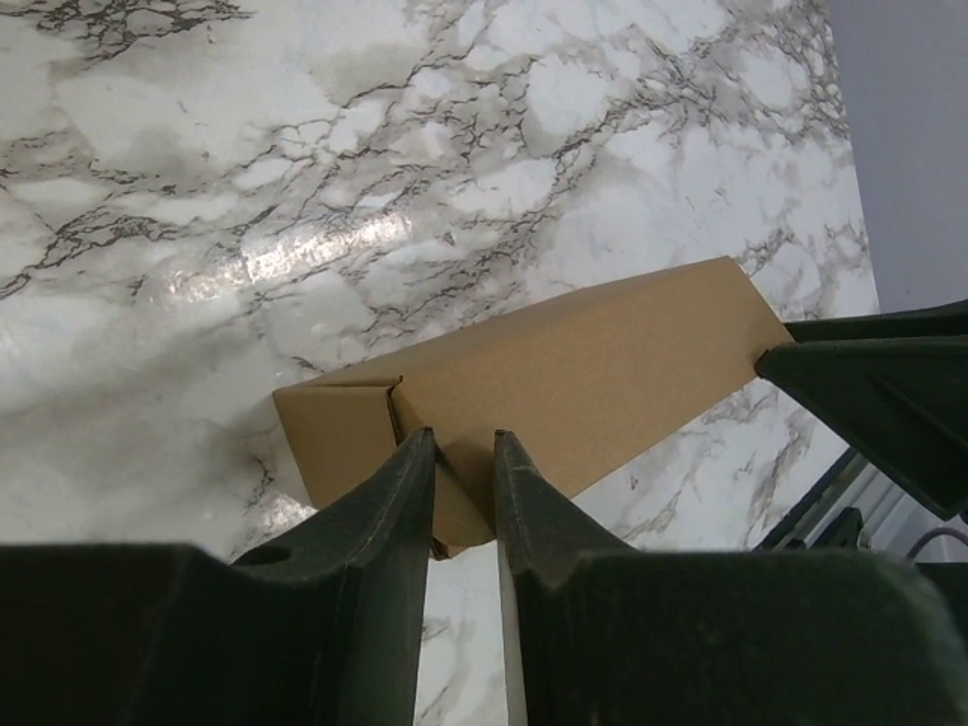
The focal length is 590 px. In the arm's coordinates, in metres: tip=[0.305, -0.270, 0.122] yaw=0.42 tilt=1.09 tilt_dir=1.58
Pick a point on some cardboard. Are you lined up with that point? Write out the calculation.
Cardboard: at (596, 371)
Where the gripper would land if lowered straight down: (461, 444)
Offset right in the picture ≈ 0.053 m
Offset up in the picture ≈ 0.020 m
Picture right, in the arm's axes = (cos(yaw), sin(yaw)) = (cos(0.42), sin(0.42)) = (0.913, 0.408)
Picture up, in the arm's axes = (-sin(yaw), cos(yaw)) = (-0.408, 0.913)
Move = offset right * picture right + offset up * picture up = 0.053 * (0.913, 0.408) + 0.020 * (-0.408, 0.913) = (0.040, 0.040) m
Target = tip + move = (0.305, -0.270) + (0.040, 0.040) = (0.345, -0.230) m
Distance to move = sqrt(0.040^2 + 0.040^2) = 0.057 m
Lined up (within 0.02 m)? 0.057 >= 0.02, so no
